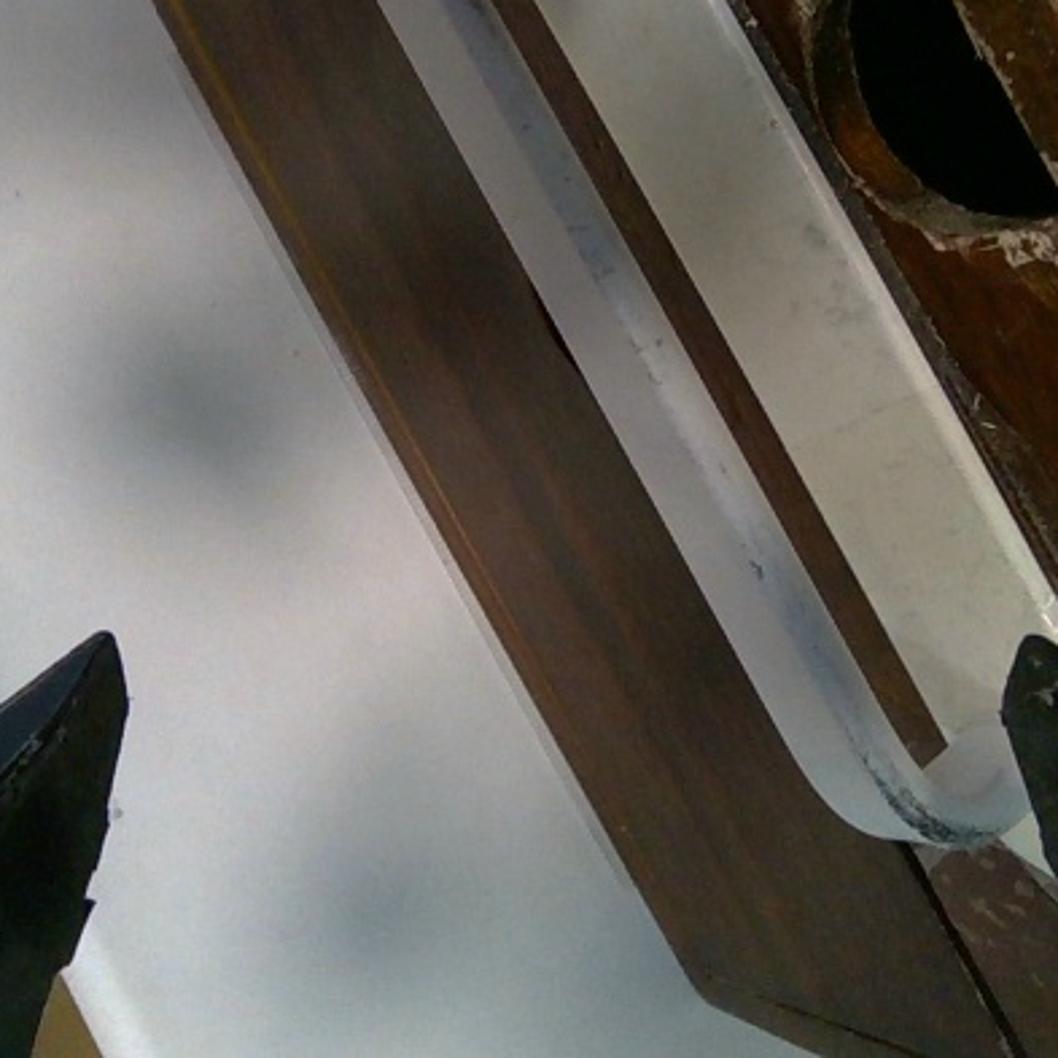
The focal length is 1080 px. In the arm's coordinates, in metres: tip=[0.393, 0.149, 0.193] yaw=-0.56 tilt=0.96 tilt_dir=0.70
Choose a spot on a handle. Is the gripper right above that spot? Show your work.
Handle: at (674, 383)
Where the gripper would land: (171, 766)
Gap right in the picture ≈ 0.025 m
Gap up in the picture ≈ 0.038 m
Picture right, in the arm's axes = (cos(yaw), sin(yaw)) = (cos(-0.56), sin(-0.56)) = (0.847, -0.531)
Picture up, in the arm's axes = (-sin(yaw), cos(yaw)) = (0.531, 0.847)
Move = gap right × picture right + gap up × picture up = 0.025 × (0.847, -0.531) + 0.038 × (0.531, 0.847) = (0.041, 0.019) m
Goal = tip + move = (0.393, 0.149) + (0.041, 0.019) = (0.434, 0.168) m
Distance to move = √(0.041² + 0.019²) = 0.045 m
Lined up (within 0.02 m)? 0.045 ≥ 0.02, so no
